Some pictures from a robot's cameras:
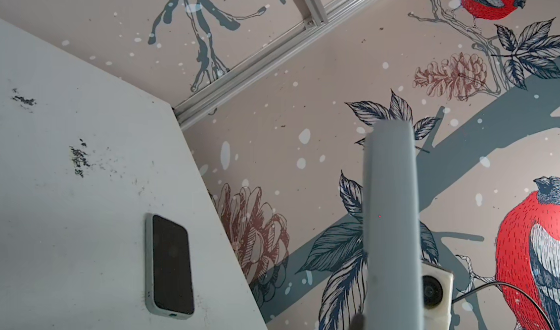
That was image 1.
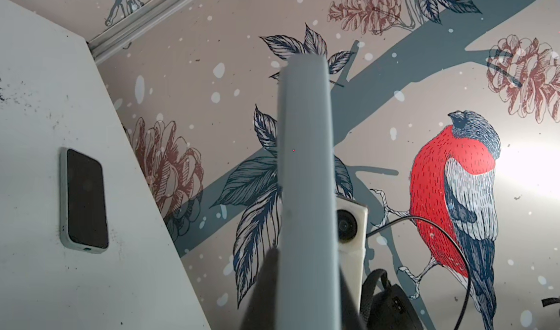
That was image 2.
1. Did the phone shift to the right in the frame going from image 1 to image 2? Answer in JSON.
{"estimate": "no"}
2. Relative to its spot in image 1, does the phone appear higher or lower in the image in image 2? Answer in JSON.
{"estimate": "higher"}
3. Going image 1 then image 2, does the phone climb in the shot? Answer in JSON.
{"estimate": "yes"}
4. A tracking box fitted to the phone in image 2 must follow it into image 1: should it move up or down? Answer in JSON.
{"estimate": "down"}
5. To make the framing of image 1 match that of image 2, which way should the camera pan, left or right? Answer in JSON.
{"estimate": "right"}
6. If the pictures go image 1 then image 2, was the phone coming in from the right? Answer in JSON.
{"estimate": "yes"}
